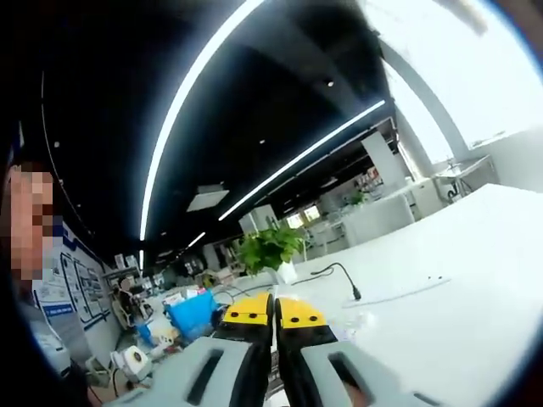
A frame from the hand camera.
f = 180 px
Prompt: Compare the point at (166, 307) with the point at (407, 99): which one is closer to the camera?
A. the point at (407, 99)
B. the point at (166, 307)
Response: B

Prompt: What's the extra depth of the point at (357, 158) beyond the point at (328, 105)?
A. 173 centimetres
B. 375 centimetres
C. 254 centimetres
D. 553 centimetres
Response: C

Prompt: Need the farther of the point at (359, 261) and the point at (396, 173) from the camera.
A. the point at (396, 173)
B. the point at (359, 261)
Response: A

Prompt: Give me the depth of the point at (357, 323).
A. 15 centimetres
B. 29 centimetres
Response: B

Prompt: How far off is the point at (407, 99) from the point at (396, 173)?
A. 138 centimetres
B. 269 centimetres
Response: B

